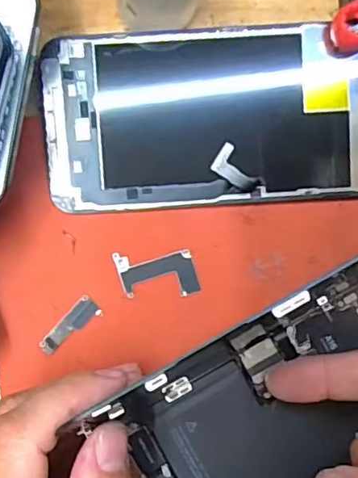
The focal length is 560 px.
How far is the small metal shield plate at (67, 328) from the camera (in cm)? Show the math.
Edge pixels: (40, 348), (95, 302)
Physical size ≈ 3.2 cm
Apparent size = √((95 - 40)² + (348 - 302)²) = 72 px
Distance = focal length × physical size / apparent size = 560 × 3.2 / 72 = 24.9 cm
